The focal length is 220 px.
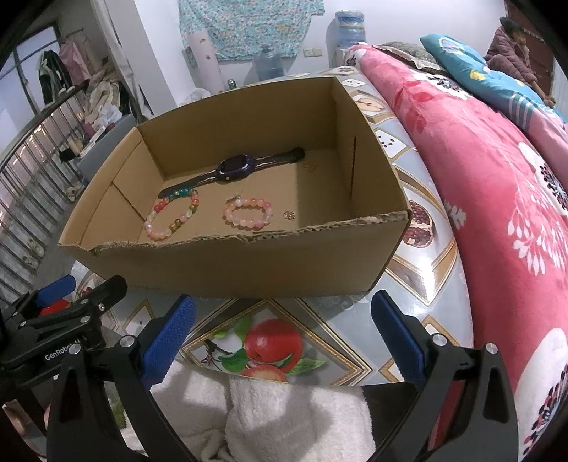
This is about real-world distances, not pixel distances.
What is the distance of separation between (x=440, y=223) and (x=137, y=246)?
0.283m

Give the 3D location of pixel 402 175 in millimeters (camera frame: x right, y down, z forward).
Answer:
(156, -77, 243)

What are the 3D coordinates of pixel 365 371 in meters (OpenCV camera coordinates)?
(0.069, 0.112, 0.144)

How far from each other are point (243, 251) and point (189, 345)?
0.466 feet

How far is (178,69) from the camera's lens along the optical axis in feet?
4.516

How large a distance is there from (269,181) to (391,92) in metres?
0.416

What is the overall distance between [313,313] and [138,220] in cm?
26.9

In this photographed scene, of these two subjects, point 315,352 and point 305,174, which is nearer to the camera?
point 315,352

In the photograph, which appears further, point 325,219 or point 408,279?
point 325,219

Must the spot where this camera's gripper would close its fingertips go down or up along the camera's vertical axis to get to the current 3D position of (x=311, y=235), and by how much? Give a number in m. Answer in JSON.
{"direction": "up", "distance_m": 0.036}

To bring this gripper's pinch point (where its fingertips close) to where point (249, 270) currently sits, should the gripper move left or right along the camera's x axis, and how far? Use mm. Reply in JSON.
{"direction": "left", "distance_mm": 22}

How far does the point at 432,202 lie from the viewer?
0.218 meters

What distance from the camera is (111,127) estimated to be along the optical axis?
1.063 metres

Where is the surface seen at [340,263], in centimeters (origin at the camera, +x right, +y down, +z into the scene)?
(3.4, 1.6, 12.4)

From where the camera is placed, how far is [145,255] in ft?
0.398

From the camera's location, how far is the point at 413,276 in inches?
6.98

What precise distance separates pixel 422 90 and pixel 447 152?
21.0 cm

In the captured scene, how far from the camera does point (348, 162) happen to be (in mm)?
218

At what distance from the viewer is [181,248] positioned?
112mm

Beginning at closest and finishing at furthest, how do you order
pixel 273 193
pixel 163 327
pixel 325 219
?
pixel 163 327, pixel 325 219, pixel 273 193

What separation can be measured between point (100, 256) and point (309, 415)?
220 millimetres

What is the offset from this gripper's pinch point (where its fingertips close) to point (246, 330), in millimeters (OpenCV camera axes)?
(-33, 49, 52)

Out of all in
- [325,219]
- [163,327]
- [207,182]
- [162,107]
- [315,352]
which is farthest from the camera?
[162,107]

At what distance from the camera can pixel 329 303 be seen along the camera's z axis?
183 mm

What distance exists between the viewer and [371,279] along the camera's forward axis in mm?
152

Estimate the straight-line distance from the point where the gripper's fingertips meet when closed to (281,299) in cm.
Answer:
6.7

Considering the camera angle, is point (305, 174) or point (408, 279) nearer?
point (408, 279)
